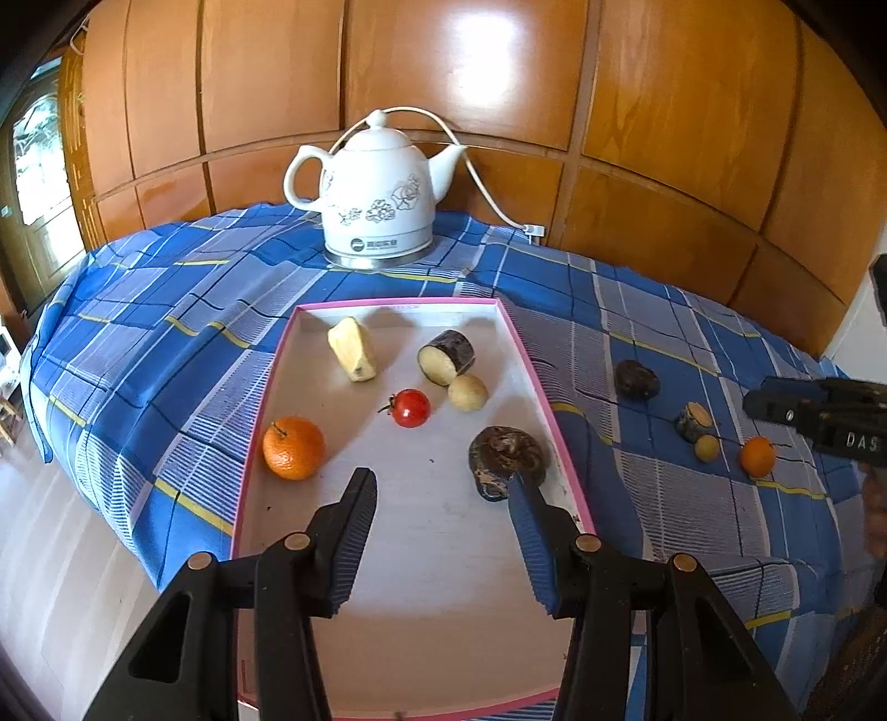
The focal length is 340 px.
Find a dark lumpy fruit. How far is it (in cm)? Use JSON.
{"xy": [506, 458], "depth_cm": 19.0}
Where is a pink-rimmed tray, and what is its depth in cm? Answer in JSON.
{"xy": [407, 304], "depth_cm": 29.7}
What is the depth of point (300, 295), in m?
0.35
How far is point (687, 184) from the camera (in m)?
0.36
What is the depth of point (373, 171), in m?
0.32
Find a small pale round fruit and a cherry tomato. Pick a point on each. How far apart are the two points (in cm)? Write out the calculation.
Small pale round fruit: pixel (467, 392), depth ≈ 23.2 cm
Cherry tomato: pixel (410, 407), depth ≈ 21.9 cm
Offset across the image ≈ 3.9 cm
Depth offset = 23.2 - 21.9 = 1.3 cm
Total distance = sqrt(offset across the image^2 + depth offset^2) = sqrt(3.9^2 + 1.3^2) = 4.1 cm
